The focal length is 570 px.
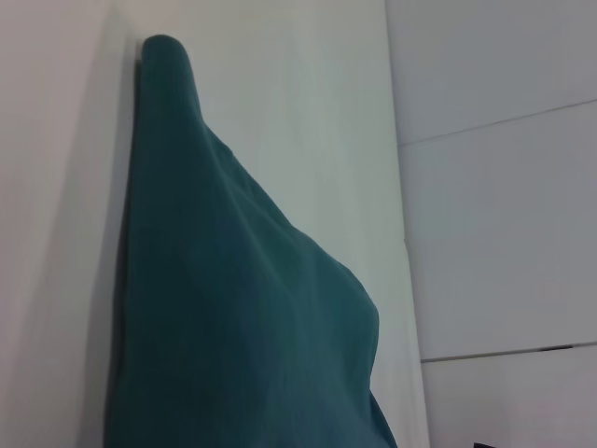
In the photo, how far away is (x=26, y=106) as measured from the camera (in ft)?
0.630

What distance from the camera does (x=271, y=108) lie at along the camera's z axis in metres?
0.420

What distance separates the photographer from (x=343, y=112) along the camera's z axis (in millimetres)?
647

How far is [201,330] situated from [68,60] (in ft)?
0.372

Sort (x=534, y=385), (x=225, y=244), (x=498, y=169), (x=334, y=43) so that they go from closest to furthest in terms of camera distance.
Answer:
(x=225, y=244)
(x=334, y=43)
(x=534, y=385)
(x=498, y=169)

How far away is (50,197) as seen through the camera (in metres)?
0.195

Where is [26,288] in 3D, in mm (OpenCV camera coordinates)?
(-82, 19, 178)

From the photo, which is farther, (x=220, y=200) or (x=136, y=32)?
(x=136, y=32)

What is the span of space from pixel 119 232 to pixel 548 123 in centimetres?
86.4

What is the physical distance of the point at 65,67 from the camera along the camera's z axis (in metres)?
0.214

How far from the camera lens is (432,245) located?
933 mm

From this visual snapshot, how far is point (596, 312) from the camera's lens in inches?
31.83

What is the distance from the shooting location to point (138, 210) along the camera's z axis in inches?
8.64

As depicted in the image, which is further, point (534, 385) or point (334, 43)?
point (534, 385)

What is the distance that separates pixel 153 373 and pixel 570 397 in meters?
0.750

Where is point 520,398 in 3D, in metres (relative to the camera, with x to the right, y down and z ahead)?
(0.321, 0.239, 0.807)

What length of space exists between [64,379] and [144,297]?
3.7 cm

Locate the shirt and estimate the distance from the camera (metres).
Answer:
(232, 307), 0.201 metres
